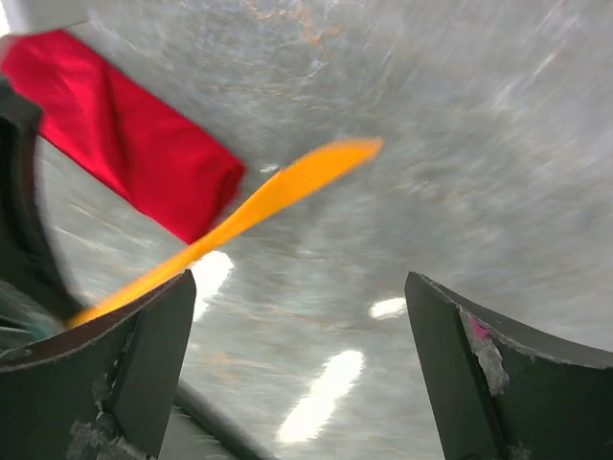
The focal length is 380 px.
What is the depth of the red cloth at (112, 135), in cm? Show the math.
True size ≈ 8.3 cm
Opposite edges: (87, 169), (146, 92)
Apparent size = √((146 - 87)² + (169 - 92)²) = 97 px
Distance = focal length · true size / apparent size = 380 · 8.3 / 97 = 32.5 cm
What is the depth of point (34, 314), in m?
0.153
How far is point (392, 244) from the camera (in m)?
0.291
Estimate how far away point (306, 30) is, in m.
0.301
